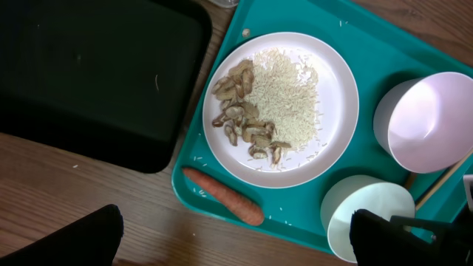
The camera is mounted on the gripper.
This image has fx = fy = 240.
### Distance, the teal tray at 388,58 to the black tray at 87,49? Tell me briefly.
Straight line: 35.3 centimeters.

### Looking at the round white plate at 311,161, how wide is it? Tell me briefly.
I'd say 18.6 centimeters.

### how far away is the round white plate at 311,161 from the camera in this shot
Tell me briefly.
The round white plate at 311,161 sits about 31.9 centimeters away.

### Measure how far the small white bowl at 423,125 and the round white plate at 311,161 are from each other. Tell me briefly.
Approximately 15.9 centimeters.

